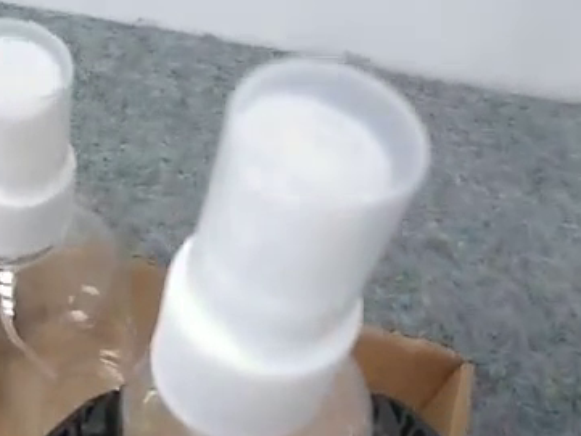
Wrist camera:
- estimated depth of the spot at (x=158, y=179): 0.393 meters
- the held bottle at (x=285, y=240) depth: 0.074 meters
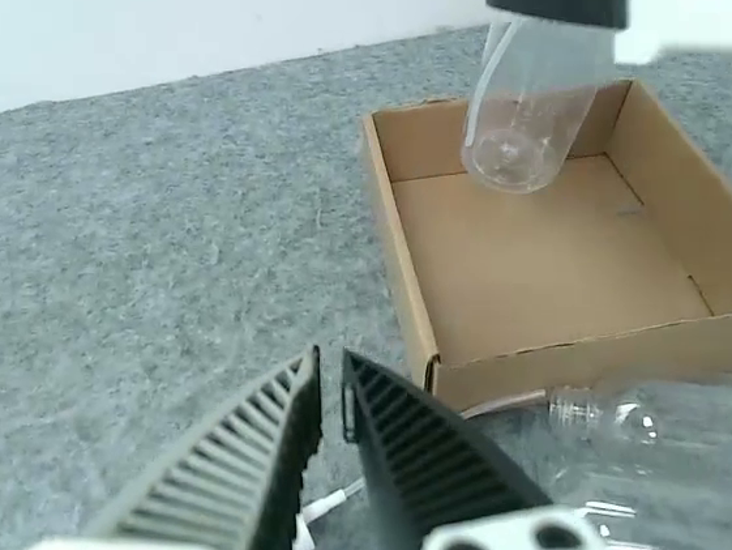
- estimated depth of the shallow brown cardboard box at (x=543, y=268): 0.346 meters
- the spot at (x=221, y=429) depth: 0.102 meters
